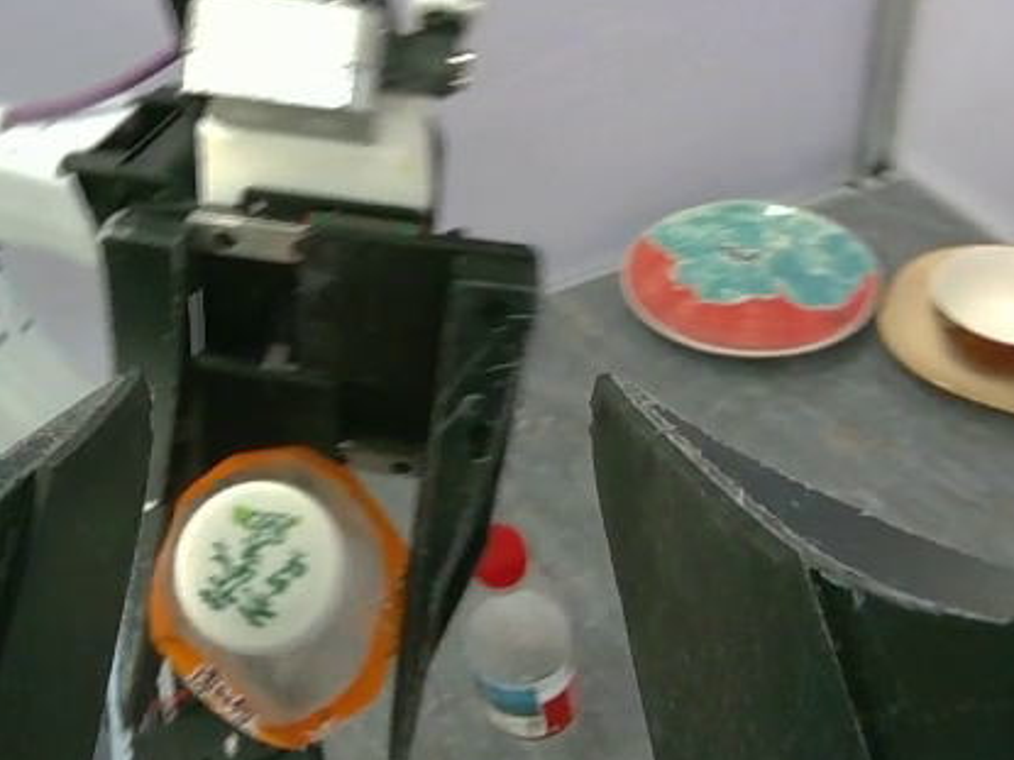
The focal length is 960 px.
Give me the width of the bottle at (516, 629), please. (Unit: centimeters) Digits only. 6.1
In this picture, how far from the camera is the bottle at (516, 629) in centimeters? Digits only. 52.8
